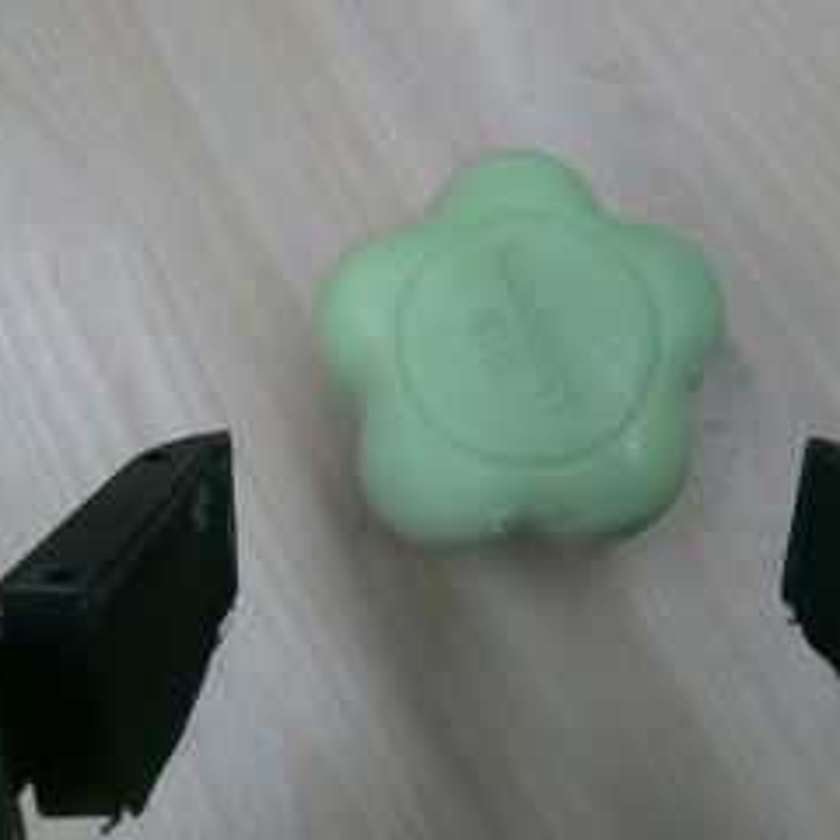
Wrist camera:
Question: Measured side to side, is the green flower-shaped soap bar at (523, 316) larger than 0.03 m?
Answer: yes

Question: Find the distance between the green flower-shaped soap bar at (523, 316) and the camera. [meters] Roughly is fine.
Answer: 0.11 m

